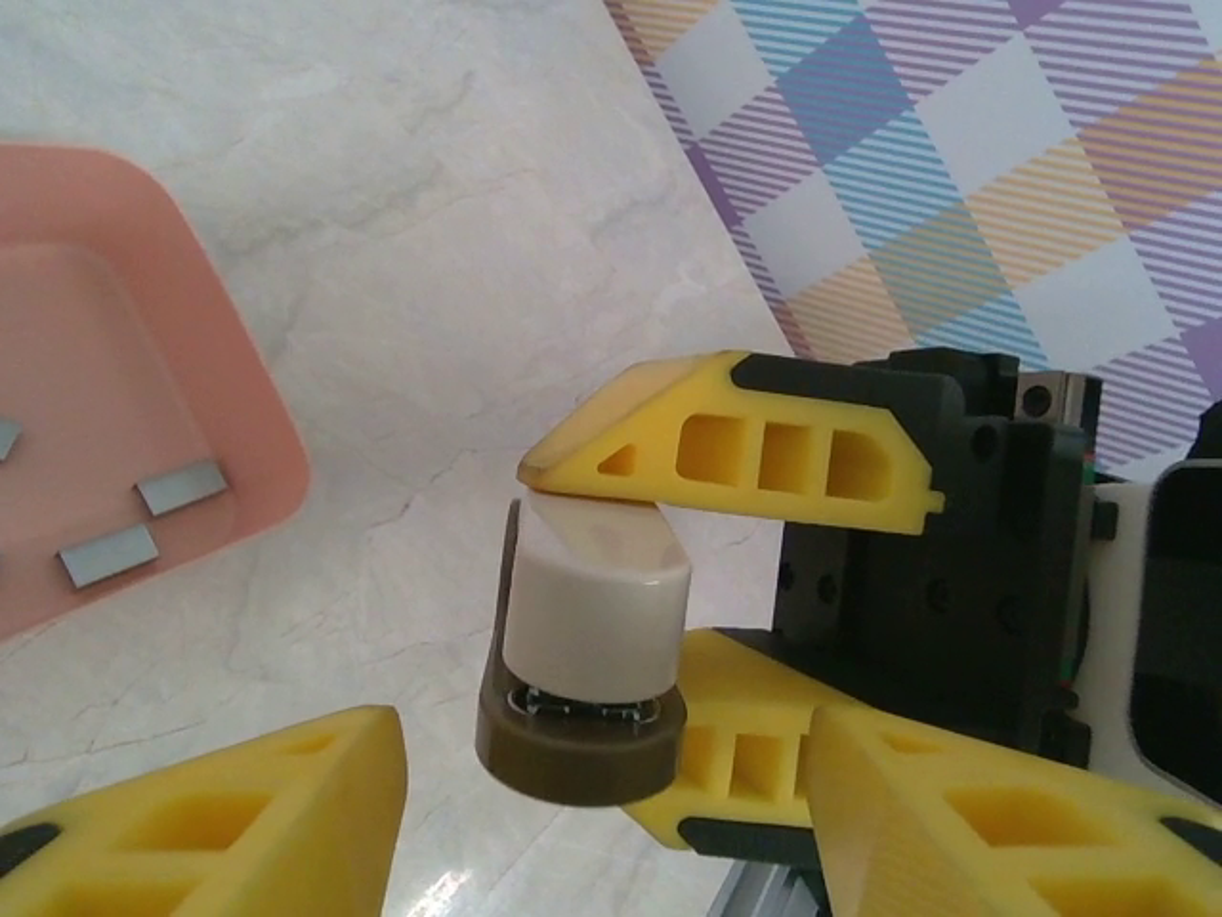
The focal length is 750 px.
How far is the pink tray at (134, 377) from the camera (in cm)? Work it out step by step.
Physical span ≈ 12.6 cm
Edge pixels: (154, 180), (154, 574)
Apparent span = 574 - 180 = 394 px
Depth = focal length · physical span / apparent span = 750 · 12.6 / 394 = 24.0 cm
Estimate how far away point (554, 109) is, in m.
0.524
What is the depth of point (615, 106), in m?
0.593
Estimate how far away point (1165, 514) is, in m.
0.110
